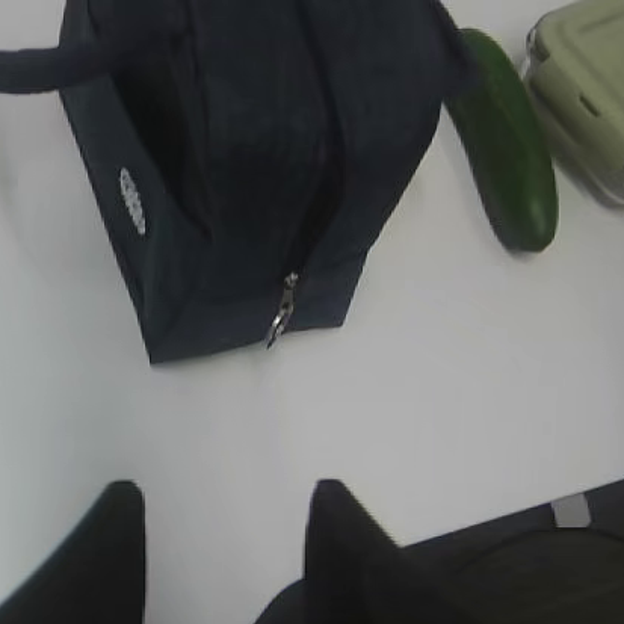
In the left-right direction, the lunch bag at pixel (x=242, y=151) is displaced from the claw by 7 millimetres to the right.
The remaining forward travel before the fingers are even with the lunch bag at pixel (x=242, y=151) is 179 millimetres.
For the jaws to point directly at the lunch bag at pixel (x=242, y=151), the camera frame direction is up.
